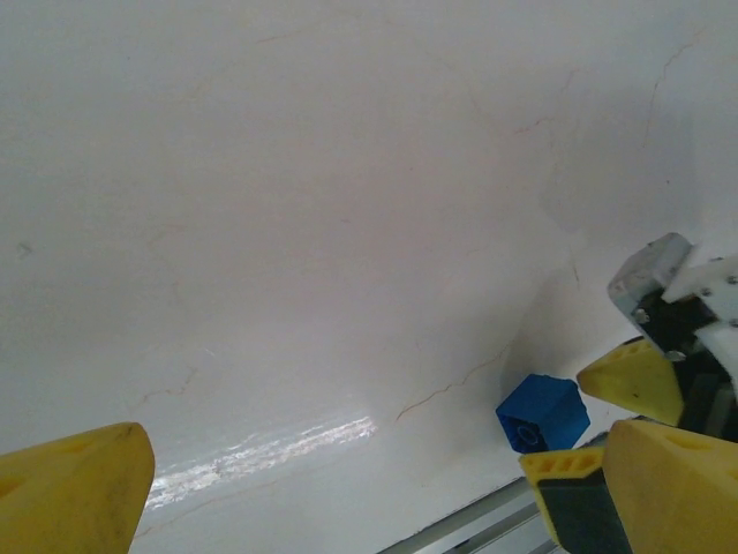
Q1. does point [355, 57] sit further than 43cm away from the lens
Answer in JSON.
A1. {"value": false}

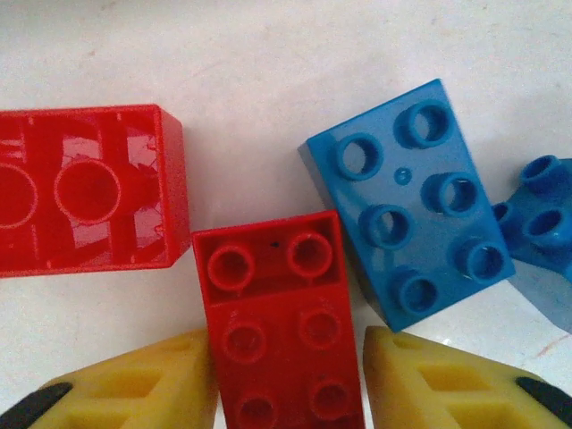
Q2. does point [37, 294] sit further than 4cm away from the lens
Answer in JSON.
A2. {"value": true}

